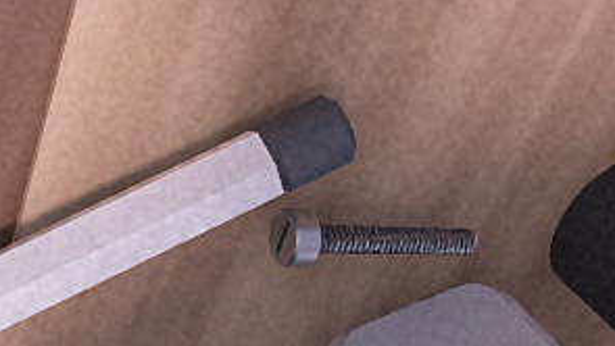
How far does the spot at pixel (207, 21) sit from the bolt at (307, 238)?
[1] 8mm
[2] 31mm
[3] 12mm
[4] 20mm
Answer: 2
How far does the spot at pixel (322, 261) sit from the spot at pixel (536, 228)?
[1] 13mm
[2] 65mm
[3] 22mm
[4] 38mm
Answer: 4
How far does the spot at pixel (361, 109) sit from the spot at pixel (513, 257)?
[1] 79mm
[2] 45mm
Answer: 2
